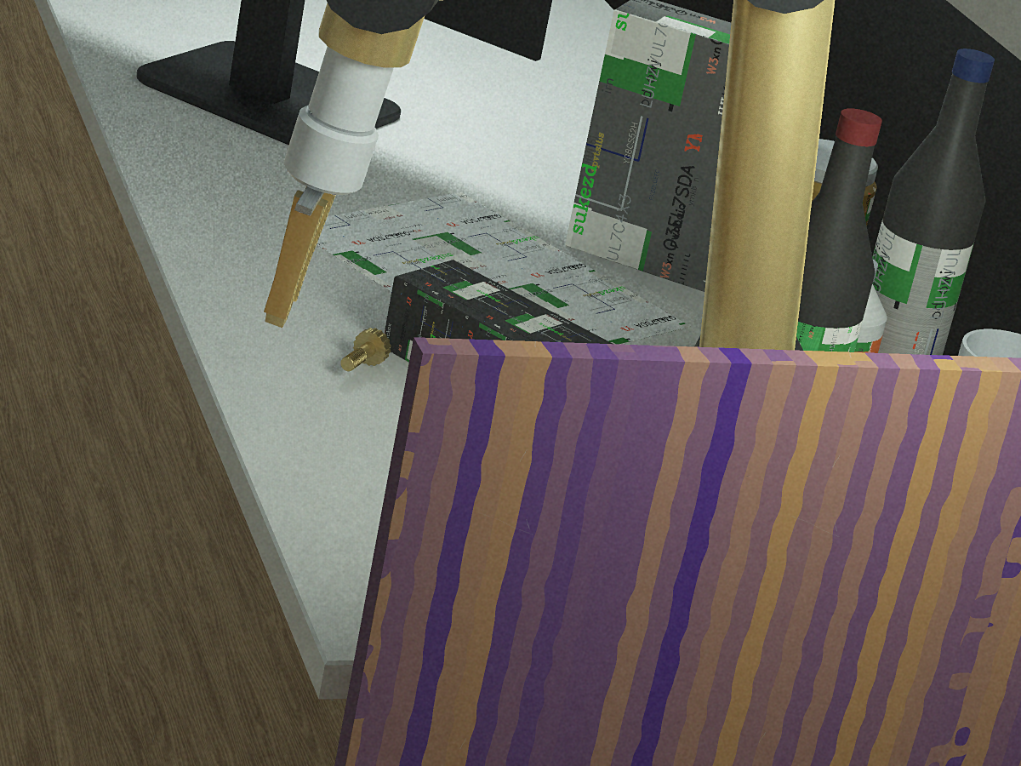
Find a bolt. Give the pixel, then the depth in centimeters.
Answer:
(367,350), 207.6 centimeters

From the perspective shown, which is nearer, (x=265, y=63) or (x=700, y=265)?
(x=700, y=265)

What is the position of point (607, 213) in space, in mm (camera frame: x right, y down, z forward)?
(86, -150, 2360)

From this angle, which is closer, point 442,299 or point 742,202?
point 742,202

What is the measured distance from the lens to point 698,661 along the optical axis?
1.656 m

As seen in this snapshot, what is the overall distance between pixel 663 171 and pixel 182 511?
114.0 centimetres

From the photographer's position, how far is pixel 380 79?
1.830m

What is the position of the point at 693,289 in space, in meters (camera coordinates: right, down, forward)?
(0.161, -0.082, 2.351)

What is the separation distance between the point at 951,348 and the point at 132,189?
91.1 centimetres

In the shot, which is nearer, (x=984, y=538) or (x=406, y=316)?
(x=984, y=538)

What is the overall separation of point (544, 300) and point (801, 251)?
18.84 inches

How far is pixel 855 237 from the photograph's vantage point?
6.337 feet

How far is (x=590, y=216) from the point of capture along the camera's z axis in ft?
7.769

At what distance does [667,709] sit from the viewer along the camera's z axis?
166.6cm

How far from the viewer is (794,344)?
1.863 meters

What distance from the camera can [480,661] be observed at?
160.6 centimetres

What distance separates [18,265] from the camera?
381.7 centimetres

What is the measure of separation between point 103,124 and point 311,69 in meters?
0.280

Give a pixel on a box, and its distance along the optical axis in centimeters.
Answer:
[654,143], 232.0 centimeters
